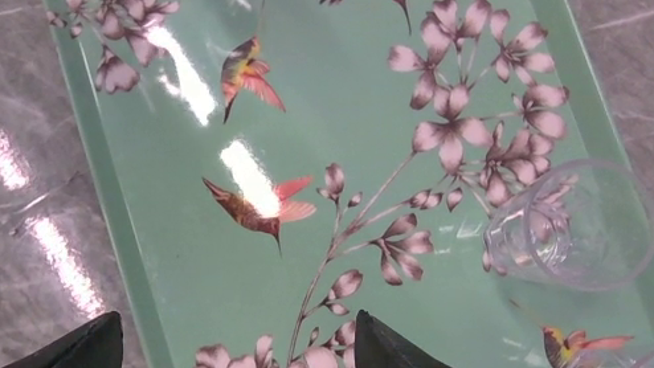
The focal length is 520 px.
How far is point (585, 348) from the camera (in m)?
0.311
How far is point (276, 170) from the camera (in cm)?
32.8
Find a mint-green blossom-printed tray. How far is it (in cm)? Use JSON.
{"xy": [265, 109], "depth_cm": 33.1}
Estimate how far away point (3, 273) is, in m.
0.340
